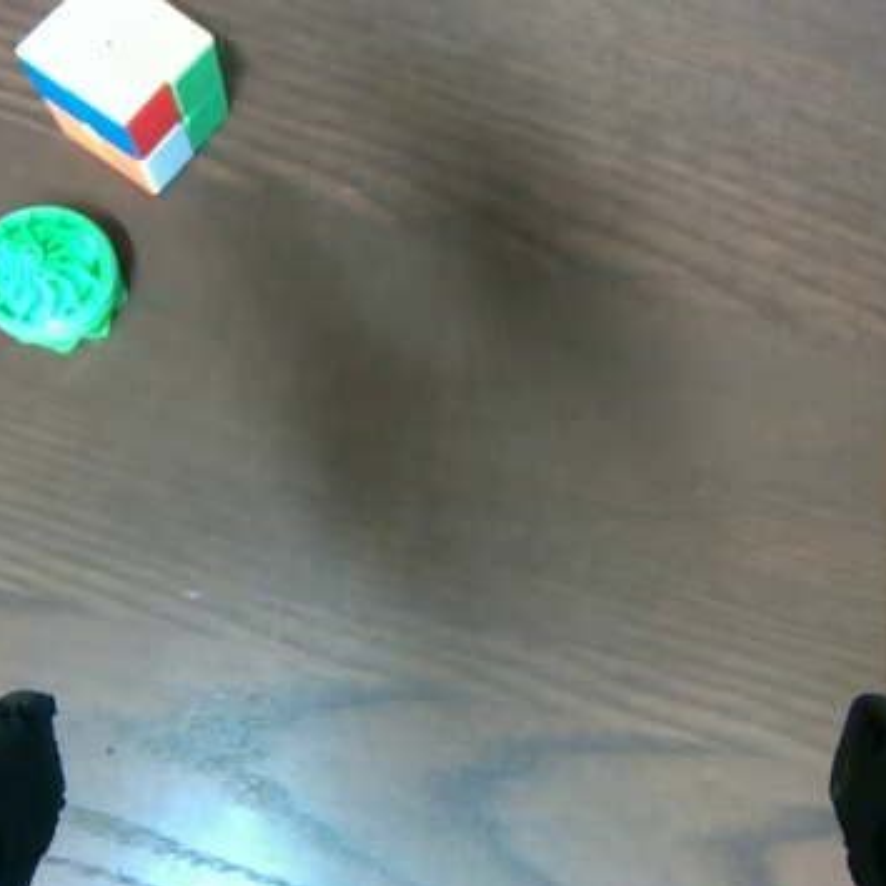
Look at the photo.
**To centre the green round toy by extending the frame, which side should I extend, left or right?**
left

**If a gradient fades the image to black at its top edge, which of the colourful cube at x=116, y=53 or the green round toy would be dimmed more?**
the colourful cube

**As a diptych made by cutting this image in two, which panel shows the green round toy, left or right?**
left

